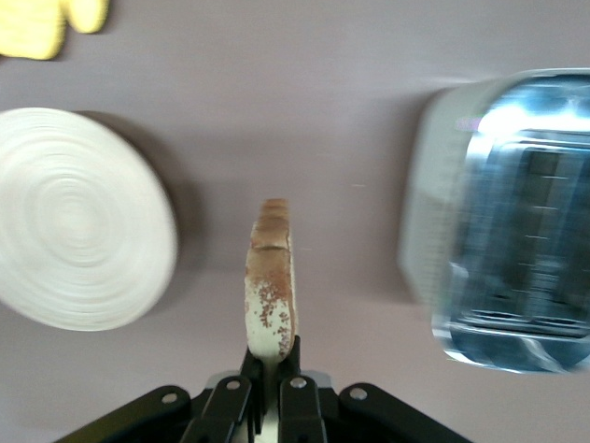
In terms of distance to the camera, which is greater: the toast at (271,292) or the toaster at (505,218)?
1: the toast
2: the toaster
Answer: 2
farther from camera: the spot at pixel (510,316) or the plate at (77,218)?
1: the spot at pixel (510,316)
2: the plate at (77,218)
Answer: 2
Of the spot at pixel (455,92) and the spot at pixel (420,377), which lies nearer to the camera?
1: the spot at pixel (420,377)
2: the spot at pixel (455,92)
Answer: 2
